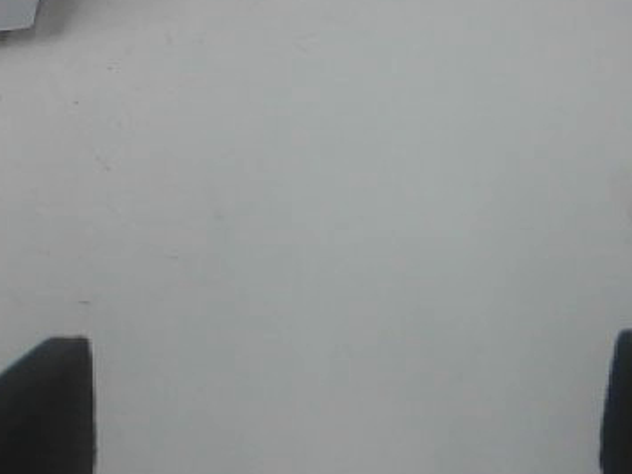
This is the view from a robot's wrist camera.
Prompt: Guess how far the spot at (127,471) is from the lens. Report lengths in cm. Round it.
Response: 37 centimeters

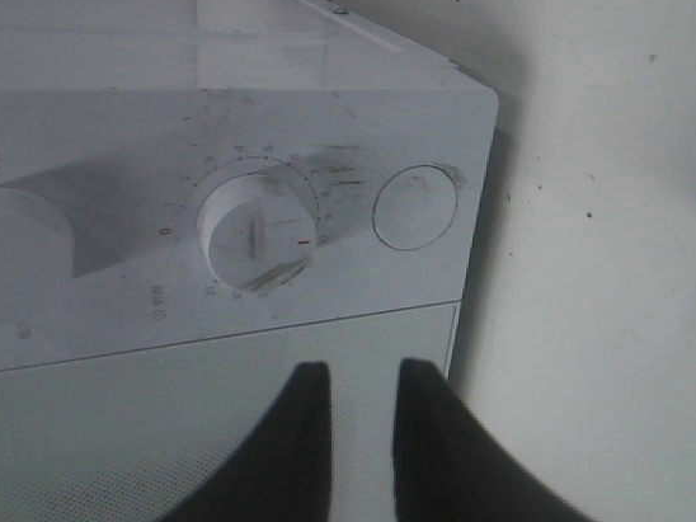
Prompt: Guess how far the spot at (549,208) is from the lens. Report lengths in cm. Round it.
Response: 24 centimeters

